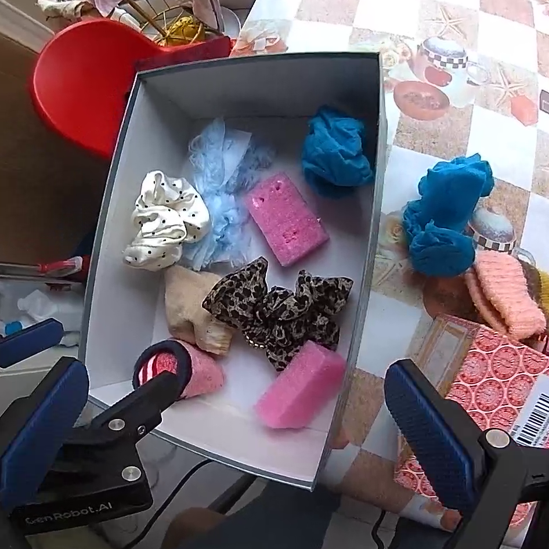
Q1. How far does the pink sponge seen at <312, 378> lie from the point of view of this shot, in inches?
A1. 9.4 inches.

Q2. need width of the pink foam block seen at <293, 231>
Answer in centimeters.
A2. 4.3 centimeters.

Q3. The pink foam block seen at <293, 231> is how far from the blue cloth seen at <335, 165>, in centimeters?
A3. 6.9 centimeters.

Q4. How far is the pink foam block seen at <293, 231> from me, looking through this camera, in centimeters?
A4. 28.4 centimeters.

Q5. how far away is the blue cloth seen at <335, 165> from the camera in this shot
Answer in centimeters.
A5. 23.3 centimeters.

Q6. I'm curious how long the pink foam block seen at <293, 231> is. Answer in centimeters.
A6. 7.4 centimeters.

